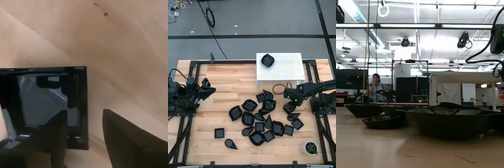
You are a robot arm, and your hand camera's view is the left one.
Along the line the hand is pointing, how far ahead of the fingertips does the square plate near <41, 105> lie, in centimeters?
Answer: 1.6 cm.
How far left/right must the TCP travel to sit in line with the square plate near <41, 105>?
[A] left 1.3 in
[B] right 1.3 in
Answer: A
